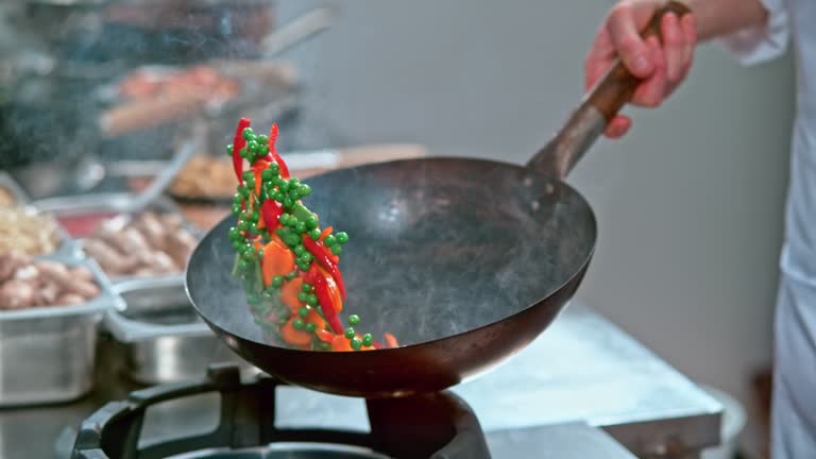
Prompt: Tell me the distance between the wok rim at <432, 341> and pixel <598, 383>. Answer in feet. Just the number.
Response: 1.3

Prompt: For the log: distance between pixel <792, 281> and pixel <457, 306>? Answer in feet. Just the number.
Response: 1.6

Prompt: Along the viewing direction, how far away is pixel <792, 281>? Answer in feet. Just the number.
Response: 5.5

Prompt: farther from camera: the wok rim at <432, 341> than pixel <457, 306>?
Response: no

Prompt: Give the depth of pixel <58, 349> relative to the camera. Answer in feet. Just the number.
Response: 5.0

